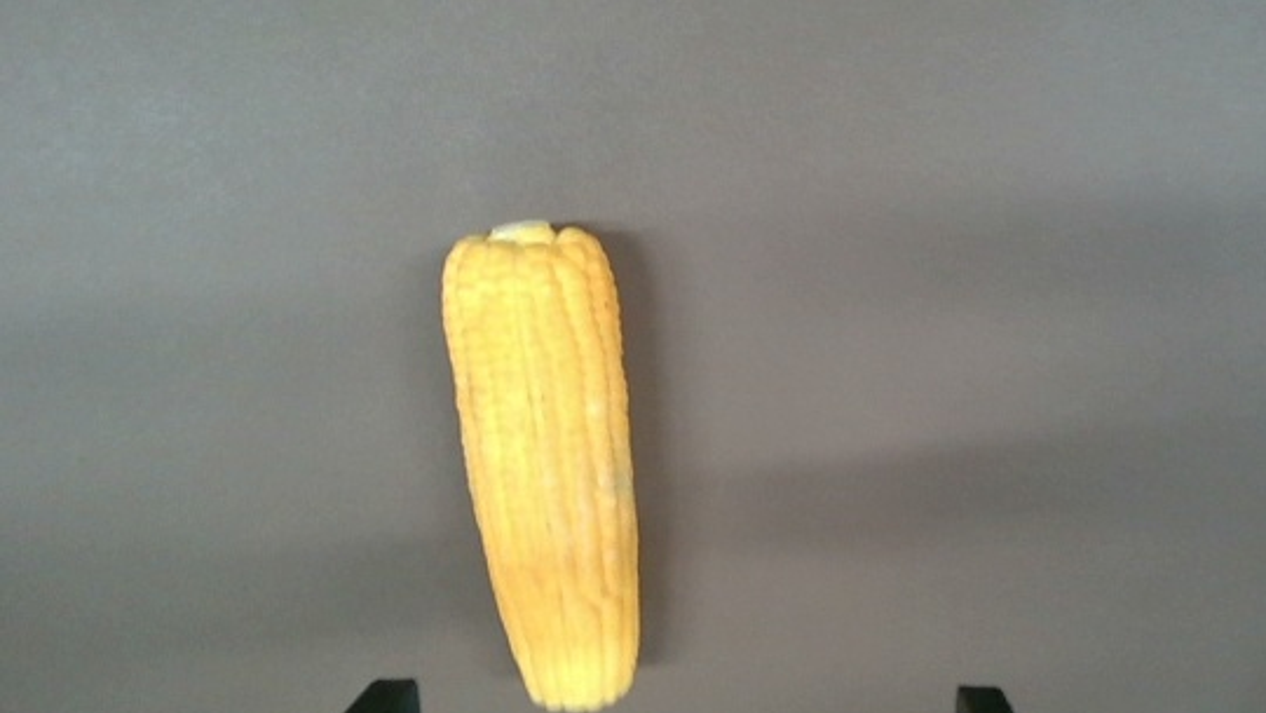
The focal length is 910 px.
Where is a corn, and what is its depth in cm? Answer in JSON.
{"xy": [528, 289], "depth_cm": 24.7}
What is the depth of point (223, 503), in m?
0.304
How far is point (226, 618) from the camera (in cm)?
31.3
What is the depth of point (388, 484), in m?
0.304
